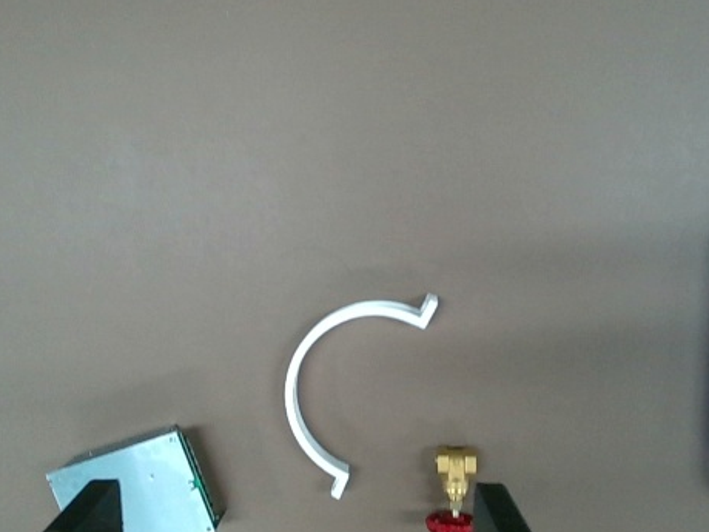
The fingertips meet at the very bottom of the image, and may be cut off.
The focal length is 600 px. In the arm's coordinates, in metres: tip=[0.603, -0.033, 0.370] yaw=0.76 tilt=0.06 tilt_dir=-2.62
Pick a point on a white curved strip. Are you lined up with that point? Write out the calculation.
White curved strip: at (372, 309)
Where the gripper would land: (349, 327)
Error right in the image ≈ 0.021 m
Error up in the image ≈ 0.019 m
Image right, in the arm's axes = (cos(yaw), sin(yaw)) = (cos(0.76), sin(0.76)) = (0.725, 0.689)
Image up, in the arm's axes = (-sin(yaw), cos(yaw)) = (-0.689, 0.725)
Move = error right × image right + error up × image up = 0.021 × (0.725, 0.689) + 0.019 × (-0.689, 0.725) = (0.002, 0.028) m
New position = tip + move = (0.603, -0.033) + (0.002, 0.028) = (0.605, -0.005) m
Distance to move = √(0.002² + 0.028²) = 0.028 m
Lined up (within 0.02 m)? 0.028 ≥ 0.02, so no
